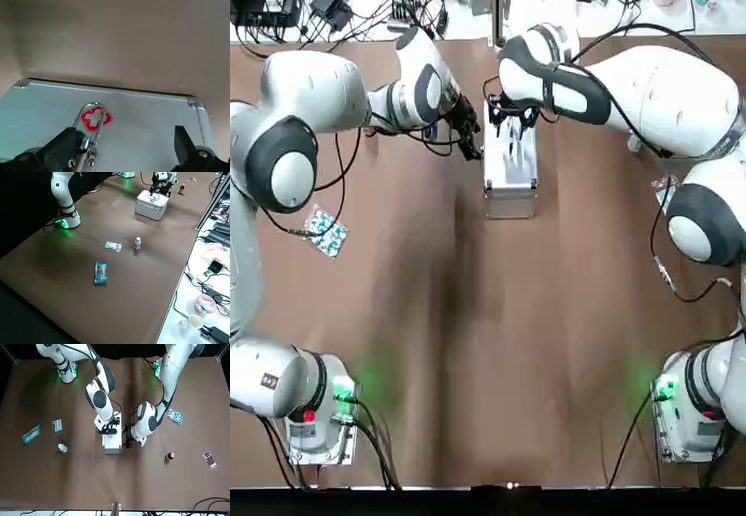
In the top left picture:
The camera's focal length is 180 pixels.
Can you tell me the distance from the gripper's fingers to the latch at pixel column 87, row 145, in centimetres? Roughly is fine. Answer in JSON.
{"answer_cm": 3}
